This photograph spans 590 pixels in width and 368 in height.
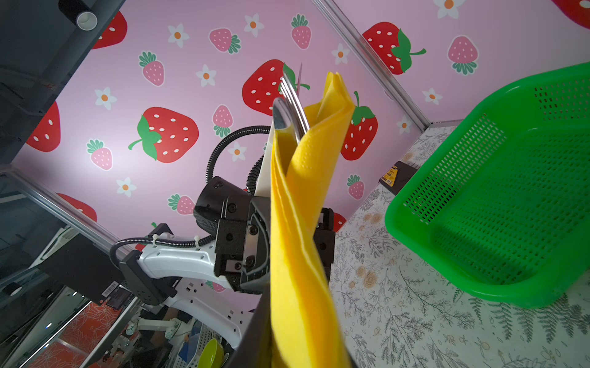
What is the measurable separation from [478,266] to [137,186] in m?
0.899

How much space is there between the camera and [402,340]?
36.0cm

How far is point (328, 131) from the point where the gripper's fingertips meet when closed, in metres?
0.075

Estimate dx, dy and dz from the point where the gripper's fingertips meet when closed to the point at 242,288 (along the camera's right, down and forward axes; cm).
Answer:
(-3.1, 1.5, 3.9)

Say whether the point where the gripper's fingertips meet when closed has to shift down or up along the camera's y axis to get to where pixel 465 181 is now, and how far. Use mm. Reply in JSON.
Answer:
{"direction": "up", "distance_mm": 47}

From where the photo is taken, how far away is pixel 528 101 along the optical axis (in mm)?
392

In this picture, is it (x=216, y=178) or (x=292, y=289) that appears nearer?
(x=292, y=289)

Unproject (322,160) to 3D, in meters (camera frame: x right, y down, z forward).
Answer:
(0.015, -0.008, 0.098)

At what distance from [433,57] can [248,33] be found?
1.770 ft

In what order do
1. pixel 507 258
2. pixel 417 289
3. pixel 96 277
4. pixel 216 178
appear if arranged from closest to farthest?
pixel 216 178 → pixel 507 258 → pixel 417 289 → pixel 96 277

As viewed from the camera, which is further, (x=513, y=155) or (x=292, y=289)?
(x=513, y=155)

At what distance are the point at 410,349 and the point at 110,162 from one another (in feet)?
2.963

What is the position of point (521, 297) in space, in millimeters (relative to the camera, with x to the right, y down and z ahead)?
(238, 115, 214)

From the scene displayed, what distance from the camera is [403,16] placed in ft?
1.719

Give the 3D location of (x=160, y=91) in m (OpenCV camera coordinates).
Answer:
(-0.414, -0.259, 0.650)

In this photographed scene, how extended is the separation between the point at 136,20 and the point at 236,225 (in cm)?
76.7

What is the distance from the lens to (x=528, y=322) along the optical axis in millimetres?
262

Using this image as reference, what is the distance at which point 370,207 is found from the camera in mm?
676

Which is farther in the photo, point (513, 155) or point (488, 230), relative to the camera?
point (513, 155)

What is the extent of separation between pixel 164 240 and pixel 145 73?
54.8cm

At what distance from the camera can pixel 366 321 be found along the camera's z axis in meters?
0.432

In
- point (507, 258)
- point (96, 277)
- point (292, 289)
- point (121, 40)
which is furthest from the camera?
point (96, 277)

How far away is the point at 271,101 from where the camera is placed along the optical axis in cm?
69.4

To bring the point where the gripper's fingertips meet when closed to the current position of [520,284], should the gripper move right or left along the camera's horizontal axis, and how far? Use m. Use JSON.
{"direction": "right", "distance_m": 0.243}

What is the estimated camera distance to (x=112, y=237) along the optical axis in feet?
2.297

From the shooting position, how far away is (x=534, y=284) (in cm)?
21.1

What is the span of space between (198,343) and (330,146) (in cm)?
103.4
